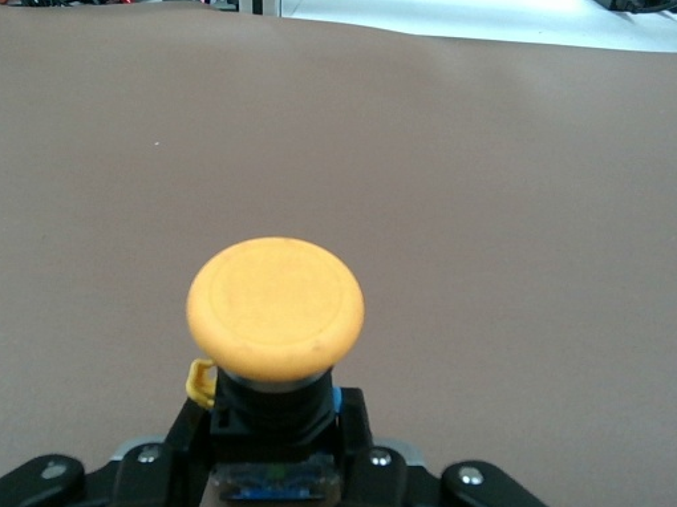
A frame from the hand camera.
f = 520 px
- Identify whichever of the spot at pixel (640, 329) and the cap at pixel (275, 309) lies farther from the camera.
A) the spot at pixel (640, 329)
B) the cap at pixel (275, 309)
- A
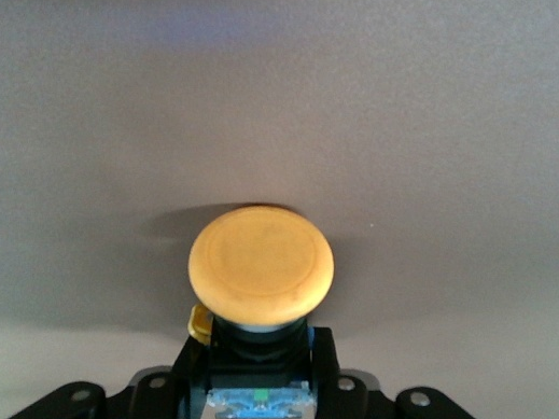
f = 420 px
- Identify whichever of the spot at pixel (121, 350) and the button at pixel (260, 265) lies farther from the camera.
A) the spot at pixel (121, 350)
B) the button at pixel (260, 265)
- A
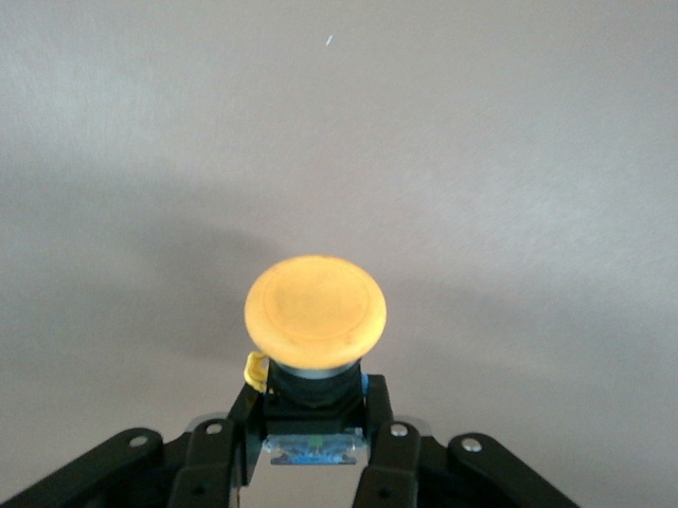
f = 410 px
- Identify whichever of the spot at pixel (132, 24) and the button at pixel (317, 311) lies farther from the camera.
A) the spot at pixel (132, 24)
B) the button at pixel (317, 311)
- A
